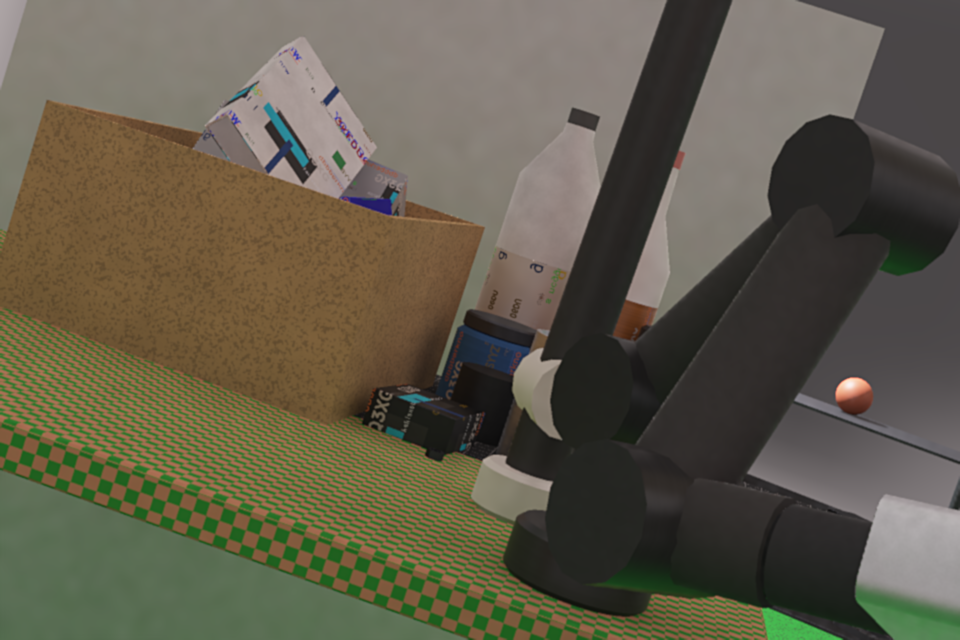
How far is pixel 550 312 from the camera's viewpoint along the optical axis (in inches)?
65.31

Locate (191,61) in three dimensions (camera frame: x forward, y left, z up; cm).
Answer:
(206.5, 35.8, 32.1)

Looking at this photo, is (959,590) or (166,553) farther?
(166,553)

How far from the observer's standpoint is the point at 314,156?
1.479 metres

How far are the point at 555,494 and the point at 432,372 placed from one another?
2.701 ft

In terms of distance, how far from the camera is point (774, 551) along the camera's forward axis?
78.6 cm

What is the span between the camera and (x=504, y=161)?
6.642 feet

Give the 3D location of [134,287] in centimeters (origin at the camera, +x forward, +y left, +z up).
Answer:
(132.2, 27.5, 2.6)

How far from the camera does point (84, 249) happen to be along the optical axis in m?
1.329

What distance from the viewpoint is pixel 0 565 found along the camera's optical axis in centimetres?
213.3

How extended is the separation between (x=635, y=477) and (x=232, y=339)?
0.575 m

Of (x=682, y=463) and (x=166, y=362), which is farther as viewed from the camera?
(x=166, y=362)

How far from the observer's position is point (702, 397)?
846mm

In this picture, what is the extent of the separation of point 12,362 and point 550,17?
3.372 ft

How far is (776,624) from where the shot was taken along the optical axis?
5188 millimetres

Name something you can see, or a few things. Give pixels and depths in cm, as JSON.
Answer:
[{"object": "cylinder", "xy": [485, 398], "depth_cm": 144.4}, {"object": "book", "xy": [294, 124], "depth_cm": 147.0}]

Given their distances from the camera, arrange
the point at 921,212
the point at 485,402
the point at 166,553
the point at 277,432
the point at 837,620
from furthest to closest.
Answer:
the point at 166,553 → the point at 485,402 → the point at 277,432 → the point at 921,212 → the point at 837,620

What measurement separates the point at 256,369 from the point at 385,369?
16.4 centimetres
